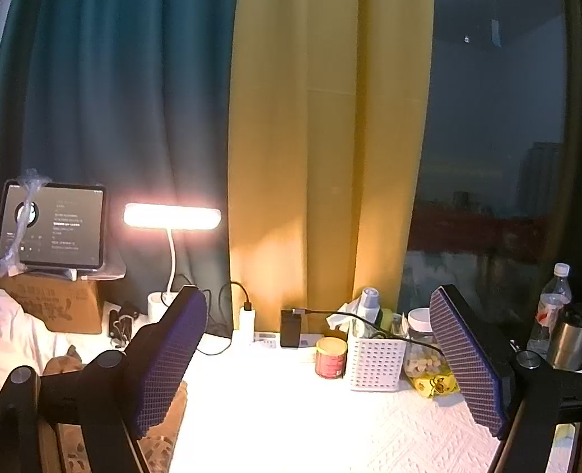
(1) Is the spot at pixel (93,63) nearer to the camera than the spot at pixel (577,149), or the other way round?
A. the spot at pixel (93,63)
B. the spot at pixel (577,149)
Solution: A.
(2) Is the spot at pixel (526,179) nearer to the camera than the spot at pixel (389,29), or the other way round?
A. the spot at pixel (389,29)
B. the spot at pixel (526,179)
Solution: A.
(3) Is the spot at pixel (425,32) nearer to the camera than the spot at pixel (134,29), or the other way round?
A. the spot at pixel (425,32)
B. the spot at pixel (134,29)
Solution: A.
